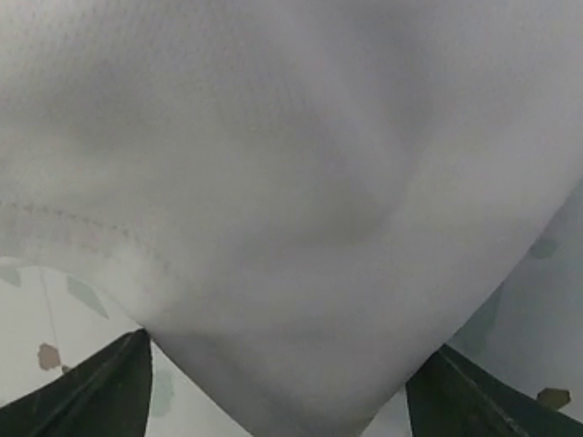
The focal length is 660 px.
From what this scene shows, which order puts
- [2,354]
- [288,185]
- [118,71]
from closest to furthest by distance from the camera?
[118,71] < [288,185] < [2,354]

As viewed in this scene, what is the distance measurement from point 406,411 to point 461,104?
0.078 meters

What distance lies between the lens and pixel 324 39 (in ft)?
0.334

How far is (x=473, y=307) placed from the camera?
12.8 cm

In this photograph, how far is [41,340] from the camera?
19.3 cm

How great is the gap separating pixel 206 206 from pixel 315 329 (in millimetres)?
33

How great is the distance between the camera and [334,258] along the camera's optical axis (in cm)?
12.0

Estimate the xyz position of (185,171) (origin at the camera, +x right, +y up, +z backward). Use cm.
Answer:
(-1.7, 0.7, -10.7)

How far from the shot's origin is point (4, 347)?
7.86 inches

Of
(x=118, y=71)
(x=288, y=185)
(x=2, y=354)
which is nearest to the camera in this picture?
(x=118, y=71)

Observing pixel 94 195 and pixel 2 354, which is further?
pixel 2 354

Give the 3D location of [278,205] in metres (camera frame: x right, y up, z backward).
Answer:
(-0.002, 0.002, -0.112)

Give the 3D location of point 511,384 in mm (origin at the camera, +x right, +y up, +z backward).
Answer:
(49, -37, -144)

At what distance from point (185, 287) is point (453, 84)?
0.059 meters

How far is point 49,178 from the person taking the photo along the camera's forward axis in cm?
10.7

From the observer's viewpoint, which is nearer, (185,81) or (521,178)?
(185,81)

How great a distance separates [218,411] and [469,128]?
105mm

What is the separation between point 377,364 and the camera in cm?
12.9

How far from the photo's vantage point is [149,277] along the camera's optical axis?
120 mm

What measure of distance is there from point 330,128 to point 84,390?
5.7cm

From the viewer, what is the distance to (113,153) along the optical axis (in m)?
0.103

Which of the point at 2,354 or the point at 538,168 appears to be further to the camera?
the point at 2,354

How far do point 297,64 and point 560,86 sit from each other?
0.046m
